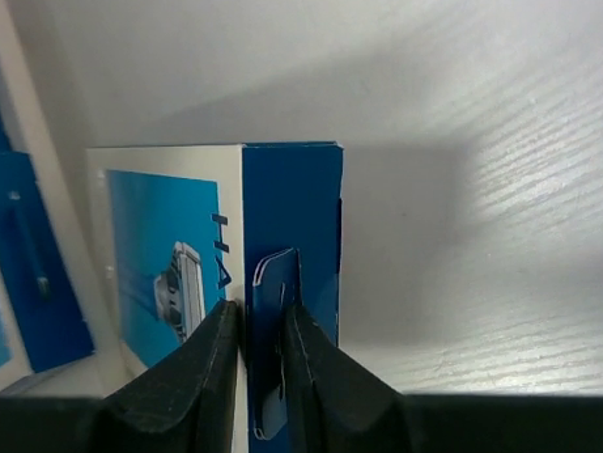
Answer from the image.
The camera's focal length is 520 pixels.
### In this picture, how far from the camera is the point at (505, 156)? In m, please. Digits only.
0.187

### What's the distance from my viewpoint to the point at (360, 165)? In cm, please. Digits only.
22.1

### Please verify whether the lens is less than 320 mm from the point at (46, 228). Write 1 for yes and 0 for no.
1

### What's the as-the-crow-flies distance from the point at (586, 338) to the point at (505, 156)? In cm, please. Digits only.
6.7

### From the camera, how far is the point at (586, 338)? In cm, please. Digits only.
17.8

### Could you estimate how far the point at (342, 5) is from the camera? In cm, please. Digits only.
21.8

